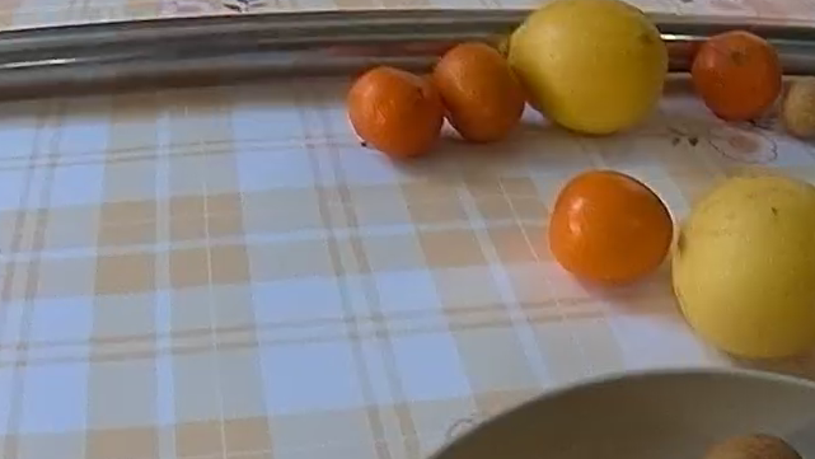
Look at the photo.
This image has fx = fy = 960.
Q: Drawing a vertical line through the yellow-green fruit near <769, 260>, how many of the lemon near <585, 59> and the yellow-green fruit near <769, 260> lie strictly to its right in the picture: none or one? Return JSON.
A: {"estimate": "none"}
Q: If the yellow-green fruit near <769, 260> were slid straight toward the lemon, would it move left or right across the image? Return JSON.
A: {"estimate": "left"}
